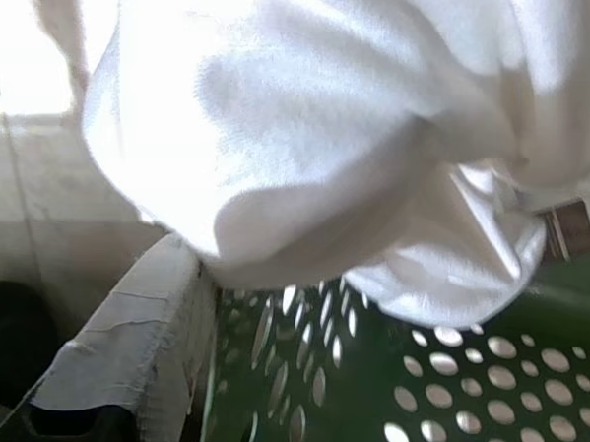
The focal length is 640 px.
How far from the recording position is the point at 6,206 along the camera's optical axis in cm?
49.2

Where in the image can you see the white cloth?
(367, 101)

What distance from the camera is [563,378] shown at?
1.180 feet

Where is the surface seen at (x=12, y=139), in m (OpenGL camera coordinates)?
(-0.190, 0.055, -0.472)

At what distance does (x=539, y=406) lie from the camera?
0.341 metres

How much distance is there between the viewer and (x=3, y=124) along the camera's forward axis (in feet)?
1.539

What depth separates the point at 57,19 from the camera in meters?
0.434

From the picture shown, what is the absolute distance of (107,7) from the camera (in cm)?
42.4

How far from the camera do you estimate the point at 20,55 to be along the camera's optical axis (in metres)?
0.449

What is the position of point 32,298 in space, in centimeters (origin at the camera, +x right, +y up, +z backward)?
(-18.9, -5.8, -49.7)

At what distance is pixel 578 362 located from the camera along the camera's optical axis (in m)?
0.371
